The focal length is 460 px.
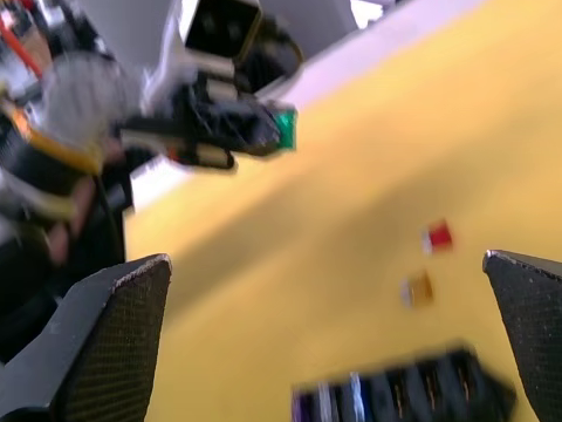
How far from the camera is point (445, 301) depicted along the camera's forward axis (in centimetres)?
26.0

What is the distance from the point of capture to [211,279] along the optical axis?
0.369 meters

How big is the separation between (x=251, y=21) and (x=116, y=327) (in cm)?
25.6

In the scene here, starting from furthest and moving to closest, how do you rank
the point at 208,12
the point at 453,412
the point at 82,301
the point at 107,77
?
the point at 107,77, the point at 208,12, the point at 453,412, the point at 82,301

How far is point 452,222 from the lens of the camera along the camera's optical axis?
301mm

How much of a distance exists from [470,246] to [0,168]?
0.342 metres

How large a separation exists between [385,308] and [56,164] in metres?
0.260

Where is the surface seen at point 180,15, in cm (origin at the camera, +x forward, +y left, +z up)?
(29.2, 6.2, 12.2)

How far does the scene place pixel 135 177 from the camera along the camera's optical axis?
1.937ft

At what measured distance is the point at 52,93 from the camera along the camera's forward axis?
33.3 cm

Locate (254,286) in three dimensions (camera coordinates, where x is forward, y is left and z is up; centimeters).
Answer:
(34.1, 1.9, -5.6)

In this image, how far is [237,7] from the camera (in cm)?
28.0

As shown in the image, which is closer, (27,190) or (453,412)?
(453,412)

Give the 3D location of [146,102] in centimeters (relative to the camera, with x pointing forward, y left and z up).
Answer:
(31.7, 9.1, 7.4)

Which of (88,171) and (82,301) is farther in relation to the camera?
(88,171)

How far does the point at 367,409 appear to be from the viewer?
200mm

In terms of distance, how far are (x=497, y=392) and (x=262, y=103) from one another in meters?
0.214

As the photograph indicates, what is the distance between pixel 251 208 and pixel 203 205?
0.066m

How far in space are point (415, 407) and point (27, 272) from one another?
0.306m

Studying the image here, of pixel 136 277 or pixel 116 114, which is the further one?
pixel 116 114

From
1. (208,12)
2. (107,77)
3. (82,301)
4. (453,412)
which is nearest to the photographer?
(82,301)

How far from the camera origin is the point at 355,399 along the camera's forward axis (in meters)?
0.205

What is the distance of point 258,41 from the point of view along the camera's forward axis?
1.030 feet
